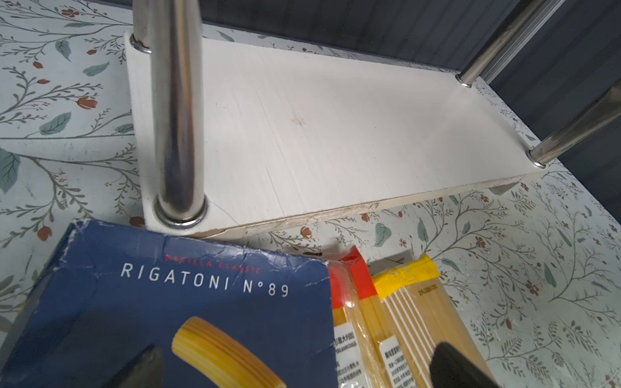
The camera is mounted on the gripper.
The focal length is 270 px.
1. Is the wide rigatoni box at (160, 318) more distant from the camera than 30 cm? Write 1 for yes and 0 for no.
0
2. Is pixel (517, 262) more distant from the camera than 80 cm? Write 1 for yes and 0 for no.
0
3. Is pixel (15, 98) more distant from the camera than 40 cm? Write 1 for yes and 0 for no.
0
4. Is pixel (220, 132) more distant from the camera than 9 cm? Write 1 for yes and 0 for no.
1
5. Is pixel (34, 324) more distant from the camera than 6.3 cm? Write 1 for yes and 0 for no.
1
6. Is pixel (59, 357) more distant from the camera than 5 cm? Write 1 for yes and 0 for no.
1
